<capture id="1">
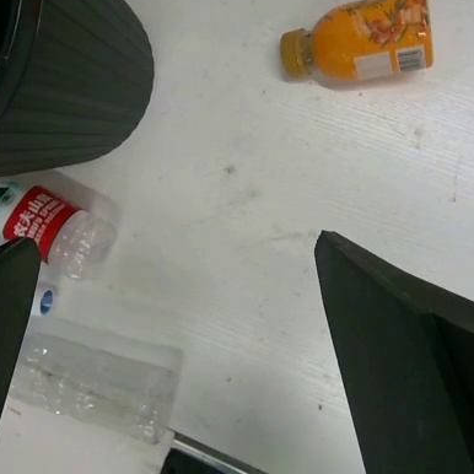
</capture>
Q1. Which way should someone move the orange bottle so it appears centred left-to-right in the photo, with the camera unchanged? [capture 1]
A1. left

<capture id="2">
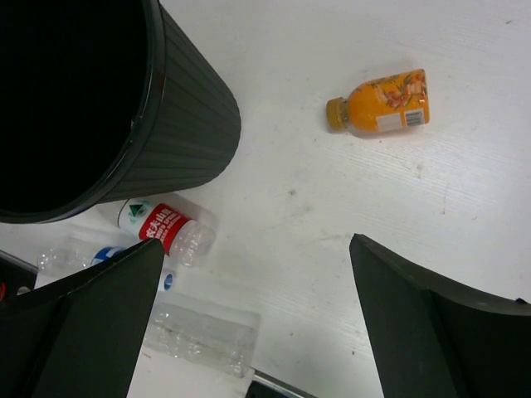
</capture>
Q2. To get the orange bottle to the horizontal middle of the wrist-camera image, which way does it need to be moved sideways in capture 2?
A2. left

